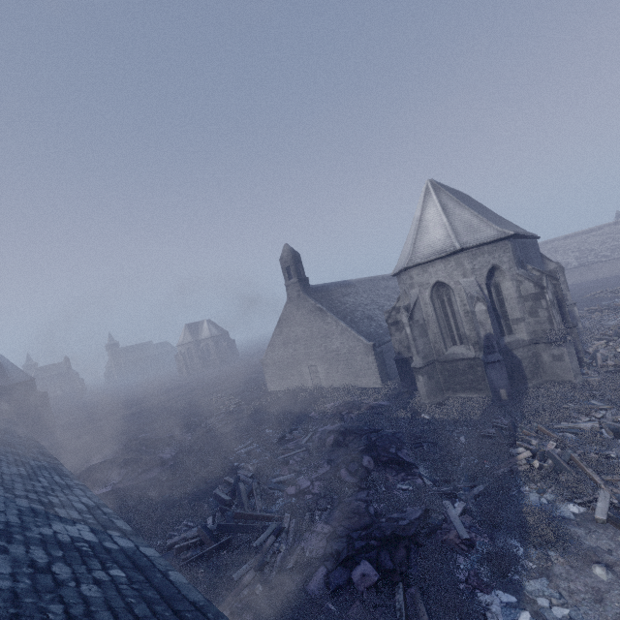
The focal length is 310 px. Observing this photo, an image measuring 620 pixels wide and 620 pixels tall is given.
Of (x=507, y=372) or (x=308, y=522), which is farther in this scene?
(x=507, y=372)

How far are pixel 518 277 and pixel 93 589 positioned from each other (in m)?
17.9

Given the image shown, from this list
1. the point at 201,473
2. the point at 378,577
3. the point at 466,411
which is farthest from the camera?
the point at 201,473

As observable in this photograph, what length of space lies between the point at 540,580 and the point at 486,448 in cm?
475

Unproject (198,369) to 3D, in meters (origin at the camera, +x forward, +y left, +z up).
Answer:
(73.75, 26.62, -14.17)

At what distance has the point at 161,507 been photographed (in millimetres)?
12750

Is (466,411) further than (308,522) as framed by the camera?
Yes

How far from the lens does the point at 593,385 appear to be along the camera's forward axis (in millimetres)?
13320

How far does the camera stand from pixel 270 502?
11.2 meters

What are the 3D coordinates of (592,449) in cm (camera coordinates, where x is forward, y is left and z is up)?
(958, -873, -433)

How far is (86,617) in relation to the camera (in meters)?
2.98

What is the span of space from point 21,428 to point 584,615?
39068 millimetres

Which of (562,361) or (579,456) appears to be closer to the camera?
(579,456)

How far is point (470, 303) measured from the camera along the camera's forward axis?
48.1ft

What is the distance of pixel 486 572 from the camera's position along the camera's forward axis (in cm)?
662

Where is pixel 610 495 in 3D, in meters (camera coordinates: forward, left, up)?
(7.60, -7.38, -4.55)

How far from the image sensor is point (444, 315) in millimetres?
16484

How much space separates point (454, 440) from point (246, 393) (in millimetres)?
24852

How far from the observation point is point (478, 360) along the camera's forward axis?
50.2 ft

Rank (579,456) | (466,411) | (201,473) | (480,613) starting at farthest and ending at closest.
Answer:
(201,473)
(466,411)
(579,456)
(480,613)

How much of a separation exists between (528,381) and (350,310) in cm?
1462

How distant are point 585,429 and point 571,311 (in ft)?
49.6

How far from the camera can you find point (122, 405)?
5075 centimetres
